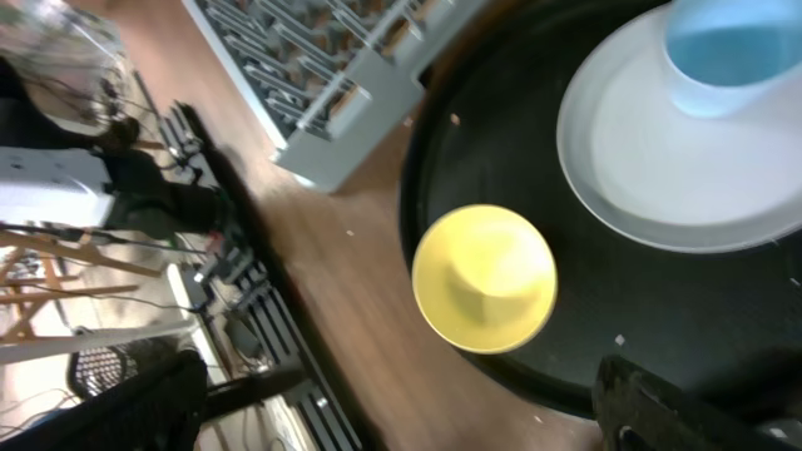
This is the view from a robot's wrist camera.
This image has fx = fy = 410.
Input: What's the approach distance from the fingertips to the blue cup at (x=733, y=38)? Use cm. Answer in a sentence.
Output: Projected onto the approach axis, the distance from the fingertips to the blue cup at (x=733, y=38) comes to 23.1 cm.
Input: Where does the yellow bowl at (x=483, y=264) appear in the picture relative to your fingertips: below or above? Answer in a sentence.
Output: The yellow bowl at (x=483, y=264) appears above the fingertips in the picture.
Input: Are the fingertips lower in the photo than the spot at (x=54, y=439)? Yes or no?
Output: No.
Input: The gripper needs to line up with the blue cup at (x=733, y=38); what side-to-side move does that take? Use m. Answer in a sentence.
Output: Measured left/right from the fingertips, the blue cup at (x=733, y=38) sits 0.226 m to the right.
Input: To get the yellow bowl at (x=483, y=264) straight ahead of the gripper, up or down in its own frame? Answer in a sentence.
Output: In the tool frame, pointing straight at the yellow bowl at (x=483, y=264) requires the gripper to move down.
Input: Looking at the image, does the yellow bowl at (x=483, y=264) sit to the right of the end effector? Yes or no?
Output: Yes
